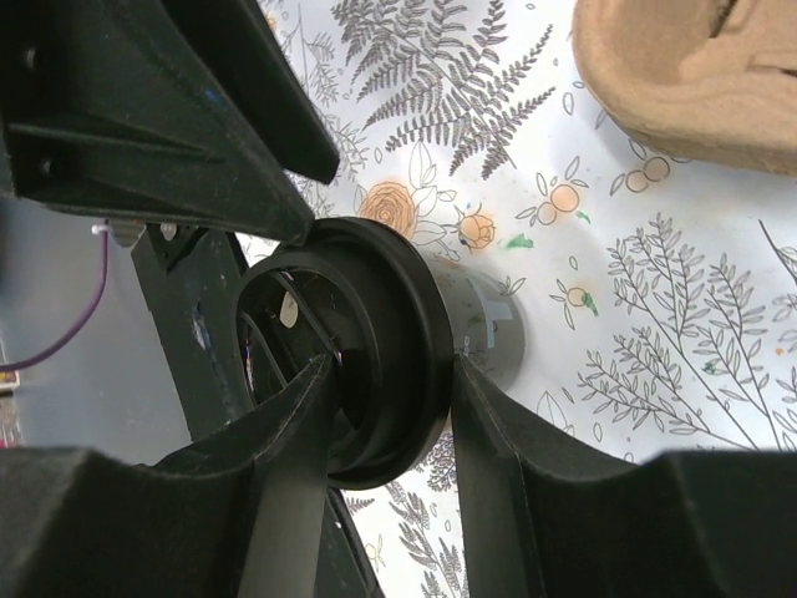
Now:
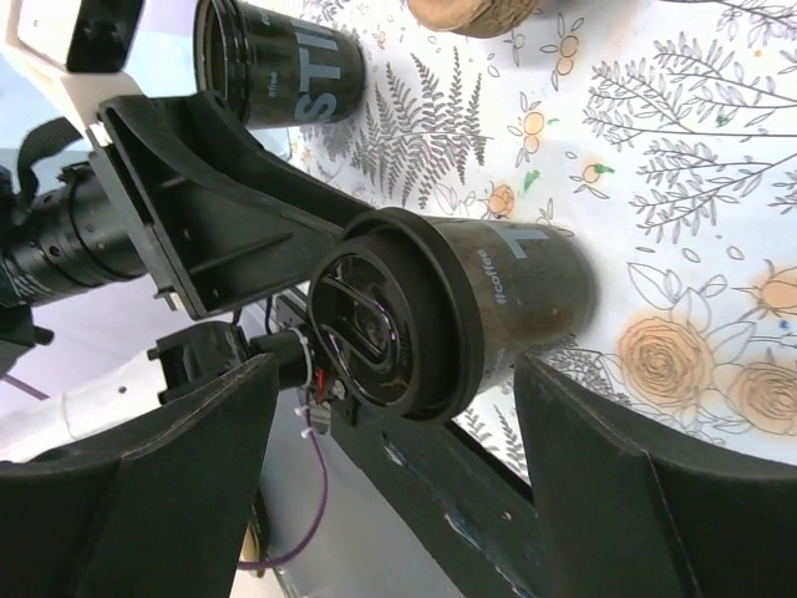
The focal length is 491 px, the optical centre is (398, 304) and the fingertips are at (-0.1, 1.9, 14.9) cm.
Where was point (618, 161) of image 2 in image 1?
[607, 311]
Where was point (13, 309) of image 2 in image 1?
out of view
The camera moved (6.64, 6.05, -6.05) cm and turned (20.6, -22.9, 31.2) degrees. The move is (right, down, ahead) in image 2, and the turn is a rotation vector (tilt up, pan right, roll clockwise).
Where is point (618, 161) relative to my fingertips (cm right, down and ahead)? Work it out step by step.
Same point in image 1: (607, 311)
Lens distortion: small
Corrected for the turn = (607, 311) rotated by (-20.6, 22.9, -31.2) degrees = (924, 300)
Parallax in x = 924 - 618 = 306 px
Pixels from centre = 924 - 398 = 526 px
Depth = (focal length * move right - pixels from centre * move ahead) / parallax = (491 * 6.64 - 526 * (-6.05)) / 306 = (3260.24 - (-3182.3)) / 306 = 6442.54 / 306 = 21.1 cm
Right of the camera = (x - centre x) * depth / focal length = (618 - 398) * 21.1 / 491 = 9.5 cm
Down from the camera = (y - centre y) * depth / focal length = (161 - 304) * 21.1 / 491 = -6.1 cm
From the fingertips = (right, down, depth) - fingertips = (9.5, -6.1, 21.1) - (-0.1, 1.9, 14.9) = (9.6, -8.0, 6.2) cm
Between the fingers? no
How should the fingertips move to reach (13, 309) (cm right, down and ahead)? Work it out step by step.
Same point in image 1: out of view, so can't triangulate
Estimated depth ≈ 27.0 cm
Right of the camera ≈ -21.5 cm
Down from the camera ≈ 0.3 cm
From the fingertips = (right, down, depth) - fingertips = (-21.5, 0.3, 27.0) - (-0.1, 1.9, 14.9) = (-21.4, -1.6, 12.1) cm
Between the fingers? no
